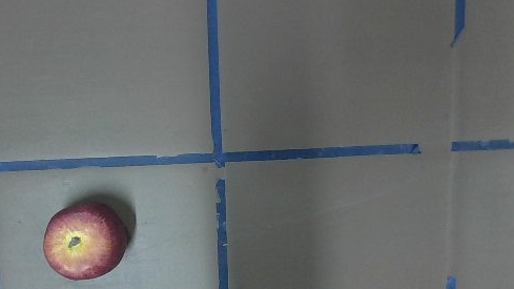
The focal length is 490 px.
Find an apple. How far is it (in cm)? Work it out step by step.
Position in the image: (85, 236)
Edge pixels: (44, 254), (125, 227)
Apparent size = √((125 - 44)² + (254 - 227)²) = 85 px
Physical size ≈ 7.9 cm
Distance from the camera = focal length · physical size / apparent size = 490 · 7.9 / 85 = 45.5 cm
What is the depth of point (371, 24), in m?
0.48
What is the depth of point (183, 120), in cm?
49.1
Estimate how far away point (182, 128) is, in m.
0.49
